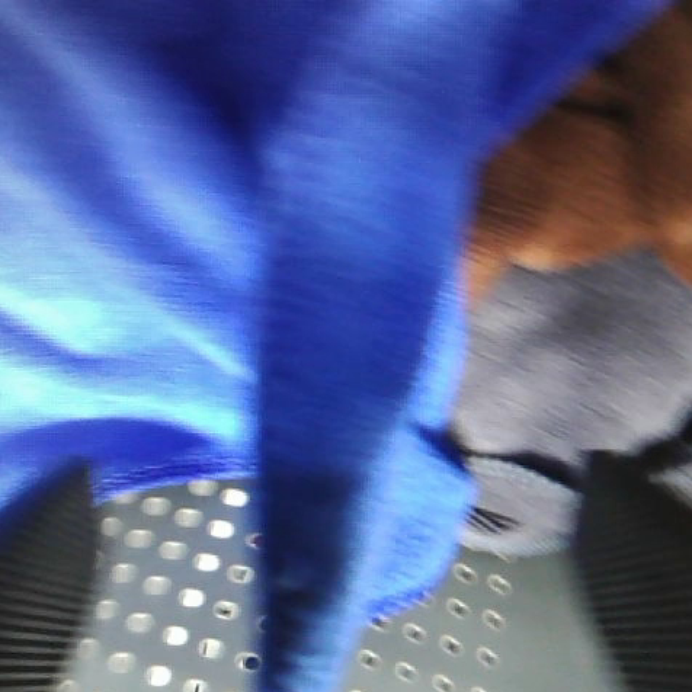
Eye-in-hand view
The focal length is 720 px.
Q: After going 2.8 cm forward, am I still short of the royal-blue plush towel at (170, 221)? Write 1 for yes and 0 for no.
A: 1
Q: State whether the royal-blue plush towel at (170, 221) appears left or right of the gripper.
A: Left.
